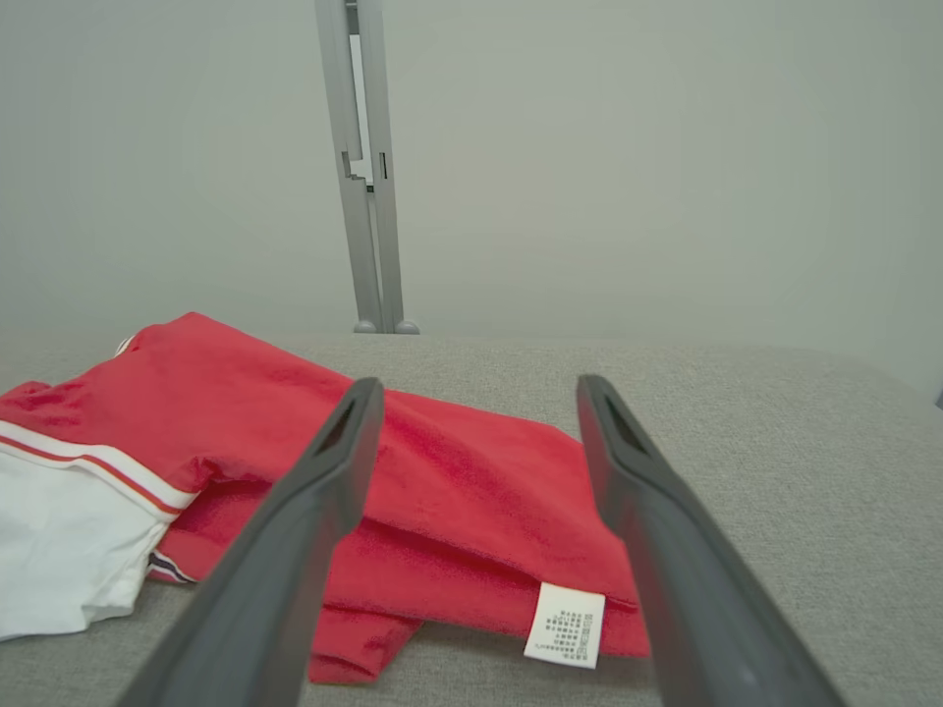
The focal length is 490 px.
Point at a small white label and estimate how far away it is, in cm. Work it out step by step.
Pixel: (563, 641)
Opposite edges: (558, 662), (574, 590)
Span in the image = √((574 − 558)² + (662 − 590)²) = 74 px
Real span ≈ 2.8 cm
Distance from the camera = focal length × real span / span in the image = 490 × 2.8 / 74 = 18.5 cm
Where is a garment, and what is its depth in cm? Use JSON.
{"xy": [183, 425], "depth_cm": 27.5}
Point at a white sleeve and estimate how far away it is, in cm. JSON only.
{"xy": [52, 538], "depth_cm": 24.2}
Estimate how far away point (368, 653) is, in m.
0.197
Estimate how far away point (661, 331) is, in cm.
77.1
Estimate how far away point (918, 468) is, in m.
0.318
